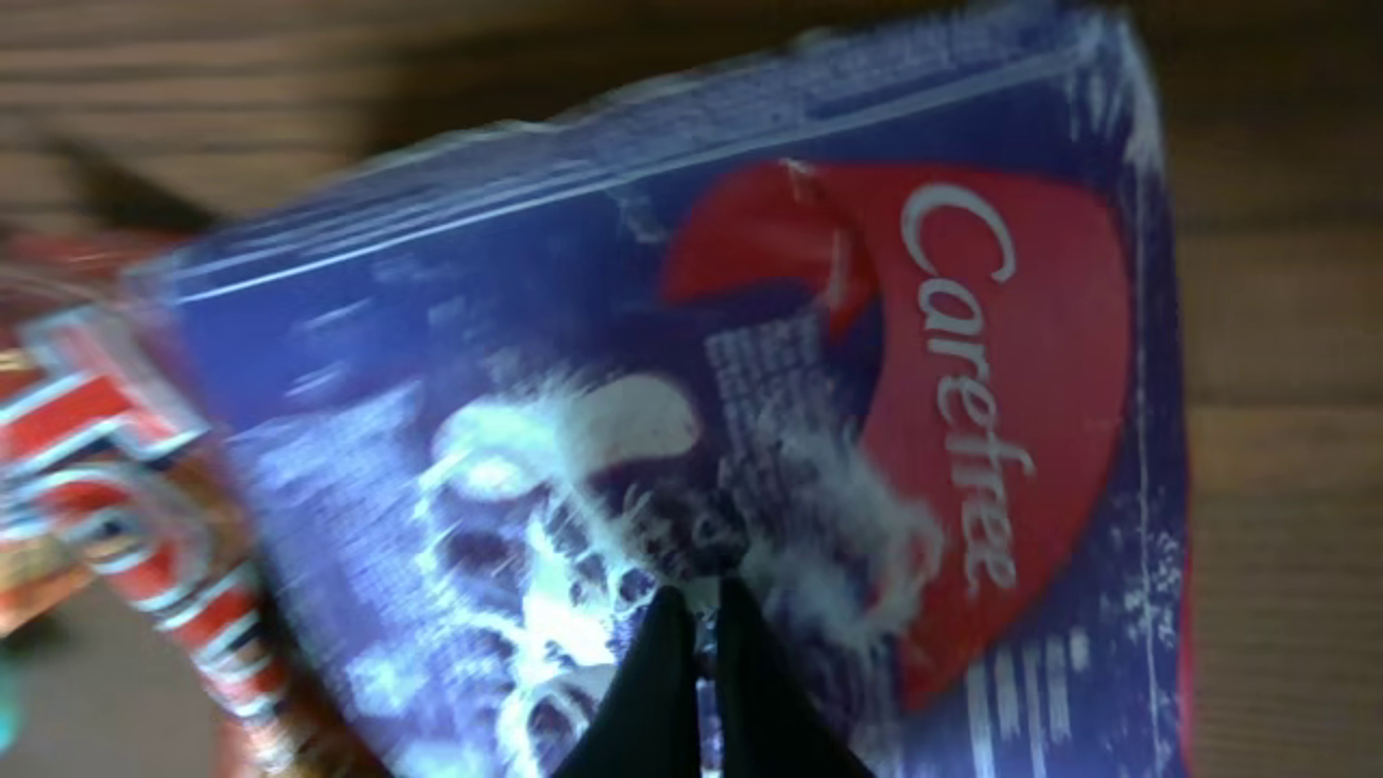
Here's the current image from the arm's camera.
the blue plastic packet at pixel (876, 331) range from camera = 8.7 centimetres
